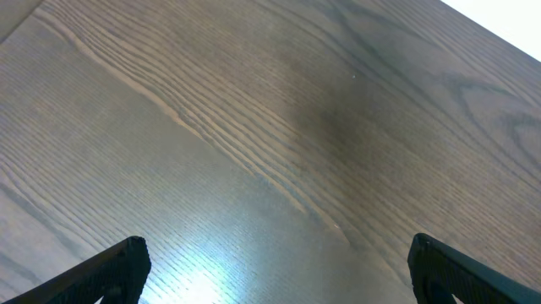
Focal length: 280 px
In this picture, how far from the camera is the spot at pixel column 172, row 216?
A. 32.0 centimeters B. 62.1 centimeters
A. 32.0 centimeters
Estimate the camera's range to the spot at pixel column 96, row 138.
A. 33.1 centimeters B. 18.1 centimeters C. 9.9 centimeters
A. 33.1 centimeters
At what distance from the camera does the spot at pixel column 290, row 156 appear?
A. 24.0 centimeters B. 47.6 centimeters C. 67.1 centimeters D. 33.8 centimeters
D. 33.8 centimeters
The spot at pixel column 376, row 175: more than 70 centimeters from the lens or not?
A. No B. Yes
A. No
